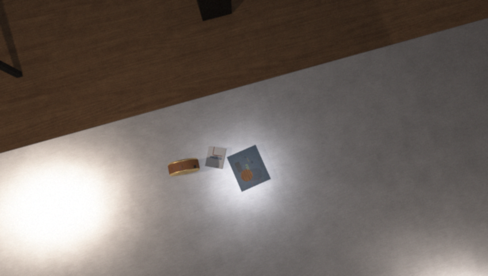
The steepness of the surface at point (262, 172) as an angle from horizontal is 0 deg.
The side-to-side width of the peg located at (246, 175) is 1.3 inches.
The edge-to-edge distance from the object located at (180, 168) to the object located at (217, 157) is 1.0 inches.
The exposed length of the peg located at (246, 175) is 0.9 inches.
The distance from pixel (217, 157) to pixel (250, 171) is 4.2 inches.
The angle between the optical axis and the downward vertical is 9 deg.
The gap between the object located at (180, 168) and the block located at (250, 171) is 3.2 inches.
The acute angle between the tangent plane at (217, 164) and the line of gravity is 73 deg.
